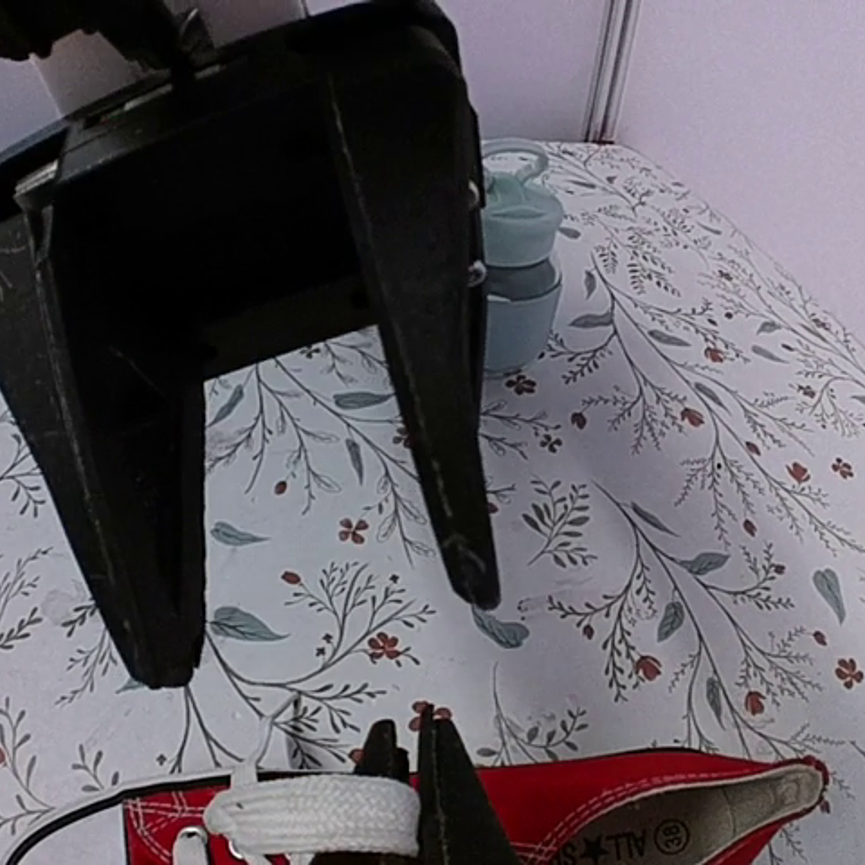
the shoe near <637, 820> left-right relation to gripper:
right
the pale blue-grey bottle near <519, 253> left-right offset:
5.6 centimeters right
the pale blue-grey bottle near <519, 253> height off gripper centerline, wrist view:
4.2 centimeters up
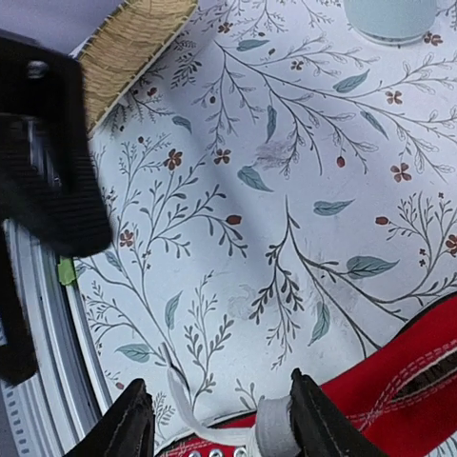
the red canvas near <429, 376> left-right relation to gripper:
right
the red canvas near <429, 376> height off gripper centerline, wrist view:
2.1 centimeters down
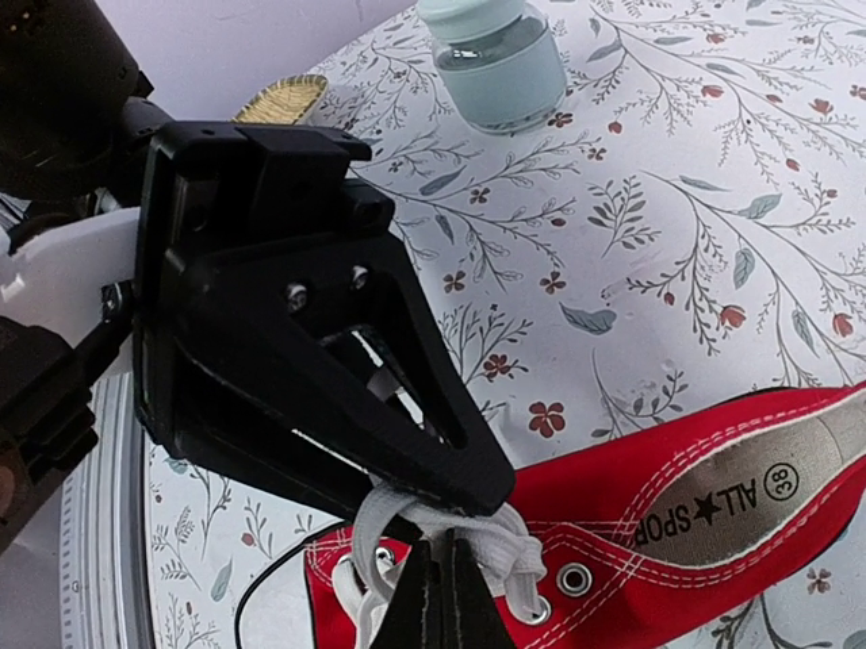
the pale green bottle near <494, 54> left-right relation to gripper:
right
the pale green bottle near <494, 54> height off gripper centerline, wrist view:
12.7 centimeters up
